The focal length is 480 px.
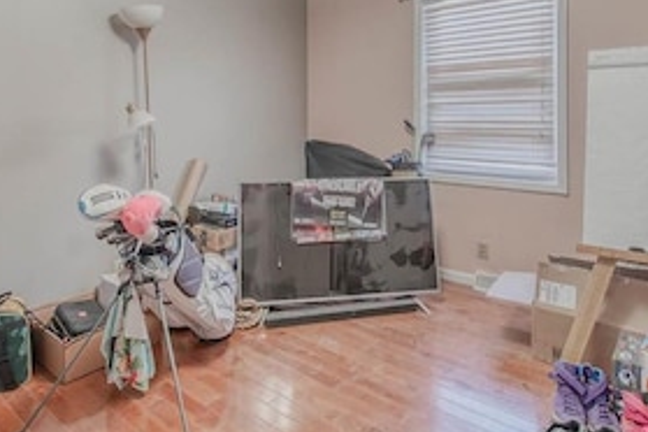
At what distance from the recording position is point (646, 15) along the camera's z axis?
8.17 ft

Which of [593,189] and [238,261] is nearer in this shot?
[593,189]

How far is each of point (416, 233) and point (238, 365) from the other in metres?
1.33

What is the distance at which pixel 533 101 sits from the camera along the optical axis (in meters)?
3.00

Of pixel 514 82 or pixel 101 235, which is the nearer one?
pixel 101 235

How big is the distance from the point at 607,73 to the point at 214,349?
2239 mm

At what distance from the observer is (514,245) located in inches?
125

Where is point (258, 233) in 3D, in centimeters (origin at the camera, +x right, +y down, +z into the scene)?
(-39, 5, 294)

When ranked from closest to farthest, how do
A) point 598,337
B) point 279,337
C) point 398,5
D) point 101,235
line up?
point 101,235
point 598,337
point 279,337
point 398,5

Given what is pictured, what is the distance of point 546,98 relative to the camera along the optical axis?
294cm

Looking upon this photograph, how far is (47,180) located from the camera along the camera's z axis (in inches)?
99.3

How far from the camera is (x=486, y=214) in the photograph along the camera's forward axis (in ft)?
10.7

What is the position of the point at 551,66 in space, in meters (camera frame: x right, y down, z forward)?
(1.41, -0.96, 2.87)

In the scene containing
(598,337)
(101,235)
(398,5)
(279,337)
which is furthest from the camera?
(398,5)

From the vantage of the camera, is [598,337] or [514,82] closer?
[598,337]

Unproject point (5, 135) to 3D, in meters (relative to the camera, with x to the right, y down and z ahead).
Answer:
(-1.58, -0.43, 2.33)

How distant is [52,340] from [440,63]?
2.81 metres

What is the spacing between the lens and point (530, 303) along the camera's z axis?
2.66 metres

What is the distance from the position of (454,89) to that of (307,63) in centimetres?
130

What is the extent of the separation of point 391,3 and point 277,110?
1211 mm

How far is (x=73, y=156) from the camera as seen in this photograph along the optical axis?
2.60m

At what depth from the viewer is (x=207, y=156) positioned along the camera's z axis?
3321 millimetres

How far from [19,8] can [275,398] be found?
221cm
